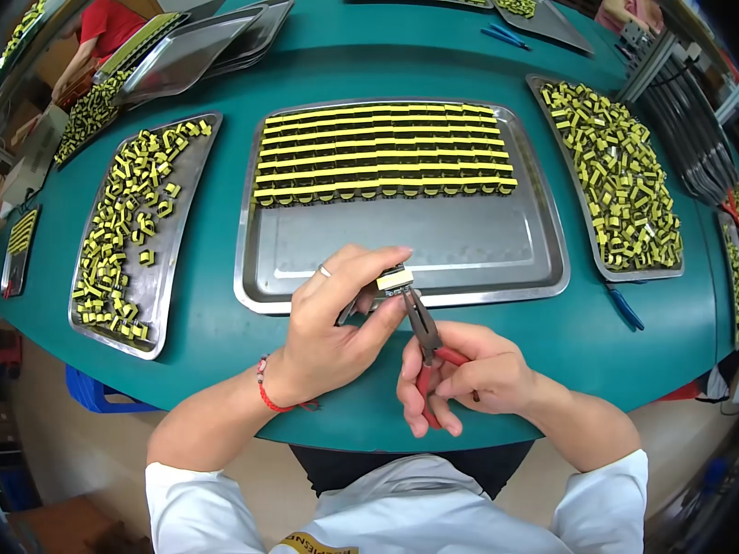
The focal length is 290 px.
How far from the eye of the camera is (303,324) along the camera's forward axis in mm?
180

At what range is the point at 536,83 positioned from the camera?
36.3cm

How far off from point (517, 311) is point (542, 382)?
9.2 centimetres

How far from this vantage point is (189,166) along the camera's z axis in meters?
0.364

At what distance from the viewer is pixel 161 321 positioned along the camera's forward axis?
28.2cm

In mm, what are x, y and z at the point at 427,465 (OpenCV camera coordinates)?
(103, 319, 399)

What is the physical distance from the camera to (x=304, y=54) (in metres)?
0.419

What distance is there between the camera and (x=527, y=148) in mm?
329

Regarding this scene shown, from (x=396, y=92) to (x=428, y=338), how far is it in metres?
0.435

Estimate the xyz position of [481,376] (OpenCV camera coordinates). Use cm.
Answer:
(8.1, 7.1, 18.3)

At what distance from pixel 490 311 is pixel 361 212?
7.17 inches

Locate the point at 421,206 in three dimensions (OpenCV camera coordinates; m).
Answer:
(0.062, -0.083, 0.326)

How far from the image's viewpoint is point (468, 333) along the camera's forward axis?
20.3 cm

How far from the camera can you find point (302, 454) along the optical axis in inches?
18.12

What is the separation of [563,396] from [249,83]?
2.153 feet

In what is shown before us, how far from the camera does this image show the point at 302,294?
0.195 m
